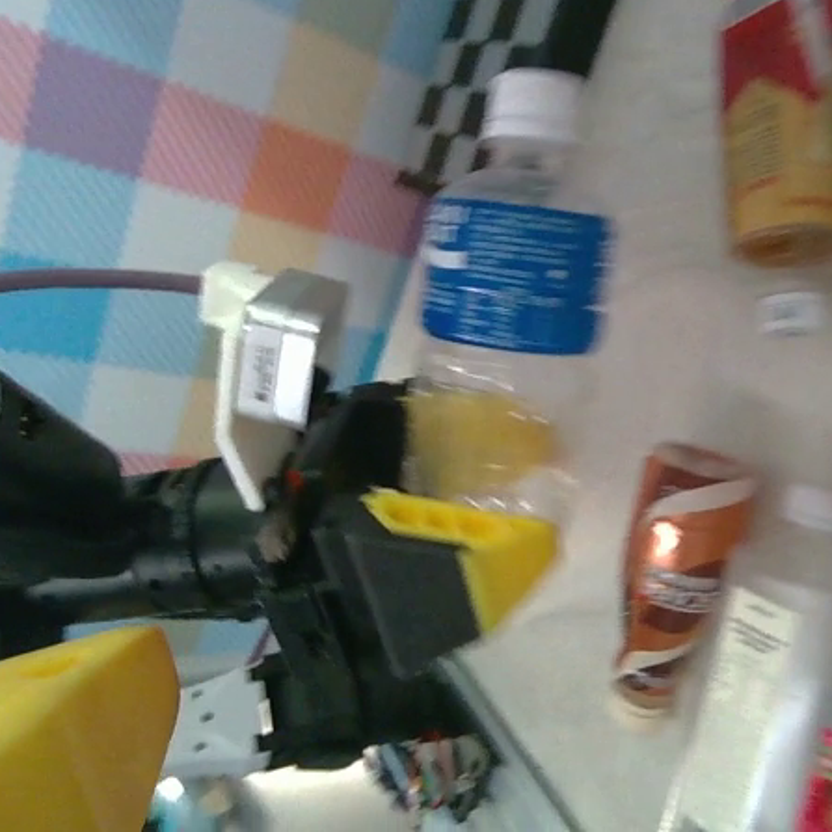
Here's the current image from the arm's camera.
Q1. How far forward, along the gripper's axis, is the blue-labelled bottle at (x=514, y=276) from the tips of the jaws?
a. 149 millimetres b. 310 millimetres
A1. a

